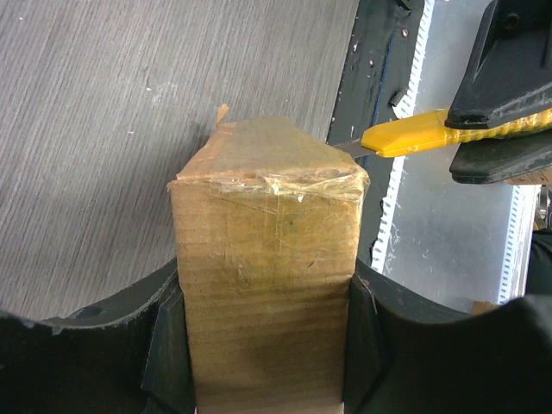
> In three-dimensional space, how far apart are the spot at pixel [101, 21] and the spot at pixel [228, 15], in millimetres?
around 100 millimetres
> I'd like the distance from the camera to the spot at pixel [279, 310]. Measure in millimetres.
around 100 millimetres
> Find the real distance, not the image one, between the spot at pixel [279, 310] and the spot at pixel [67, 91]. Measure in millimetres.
around 203 millimetres
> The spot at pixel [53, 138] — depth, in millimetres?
around 208 millimetres
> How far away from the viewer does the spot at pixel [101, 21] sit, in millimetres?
around 223 millimetres
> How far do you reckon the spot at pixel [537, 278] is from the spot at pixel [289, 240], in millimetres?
around 831 millimetres
